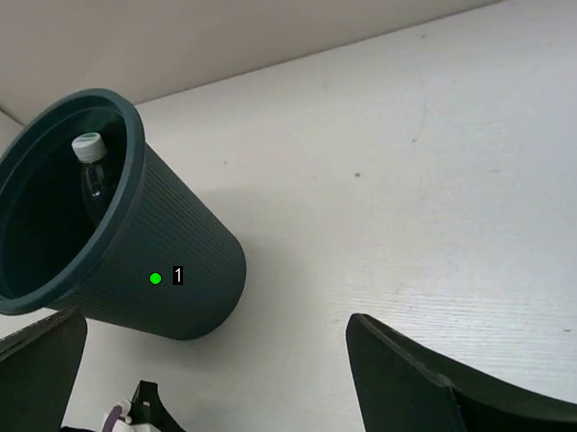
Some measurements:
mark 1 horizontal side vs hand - Left.
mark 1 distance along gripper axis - 7.0 inches.
